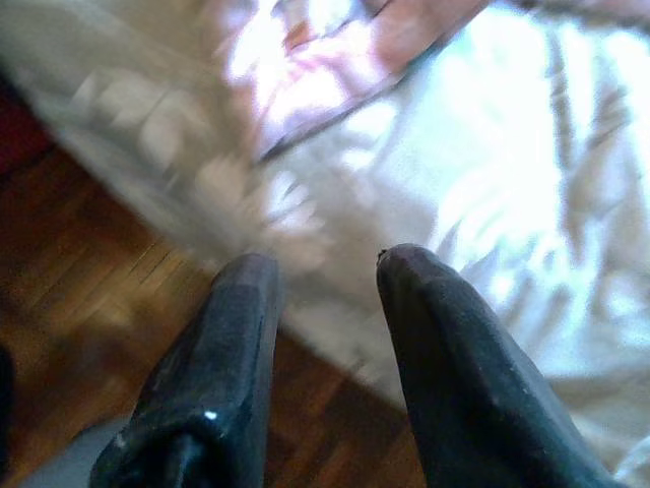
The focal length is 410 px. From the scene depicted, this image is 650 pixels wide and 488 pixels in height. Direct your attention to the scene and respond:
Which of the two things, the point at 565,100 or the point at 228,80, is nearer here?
the point at 228,80

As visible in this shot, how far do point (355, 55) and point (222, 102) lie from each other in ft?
0.33

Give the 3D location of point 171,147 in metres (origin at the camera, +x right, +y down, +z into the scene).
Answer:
(-0.120, -0.072, 0.324)

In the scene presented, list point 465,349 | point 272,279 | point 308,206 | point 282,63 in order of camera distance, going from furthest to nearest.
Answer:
point 308,206, point 282,63, point 272,279, point 465,349

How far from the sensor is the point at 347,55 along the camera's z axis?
0.904 feet

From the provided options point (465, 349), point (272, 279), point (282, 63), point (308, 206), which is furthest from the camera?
point (308, 206)

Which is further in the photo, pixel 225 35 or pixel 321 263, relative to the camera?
pixel 321 263

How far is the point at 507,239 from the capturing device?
0.31 meters

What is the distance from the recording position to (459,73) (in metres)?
0.31

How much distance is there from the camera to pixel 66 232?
83.4 cm

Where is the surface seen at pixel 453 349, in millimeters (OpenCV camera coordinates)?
(20, 17, 61)

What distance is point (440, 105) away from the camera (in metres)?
0.31

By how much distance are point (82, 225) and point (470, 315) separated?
36.50 inches

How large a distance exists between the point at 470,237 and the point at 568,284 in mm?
91

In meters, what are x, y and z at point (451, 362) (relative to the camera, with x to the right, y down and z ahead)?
(0.019, 0.019, 0.061)

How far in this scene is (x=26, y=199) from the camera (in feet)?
2.75

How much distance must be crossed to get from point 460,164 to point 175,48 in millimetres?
224

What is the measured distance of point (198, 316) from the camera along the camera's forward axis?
0.216 feet

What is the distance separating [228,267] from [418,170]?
0.796 feet

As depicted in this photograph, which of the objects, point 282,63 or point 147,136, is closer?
point 282,63

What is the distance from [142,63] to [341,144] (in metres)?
0.16

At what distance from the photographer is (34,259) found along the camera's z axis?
82.9cm

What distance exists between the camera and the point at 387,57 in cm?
28.5
